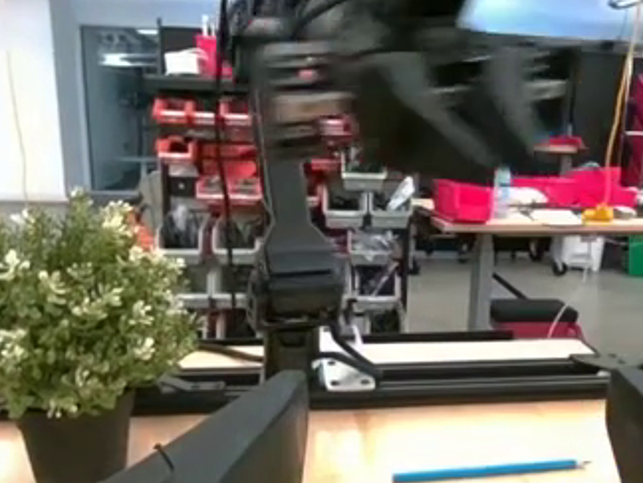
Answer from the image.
how far to strafe and how far to raise or lower to aim at the plant pot seen at <76, 448>
Use centimetres.
Answer: 24.2 cm left and 21.8 cm down.
What tool-frame translation puts the tip on the blue stick seen at <473, 472>? Use centimetres.
Answer: 5.5 cm right, 27.9 cm down and 34.8 cm forward.
What's the forward offset of the plant pot seen at <76, 448> from the fingertips along the tool axis? Use centimetres.
Answer: About 29.3 cm.
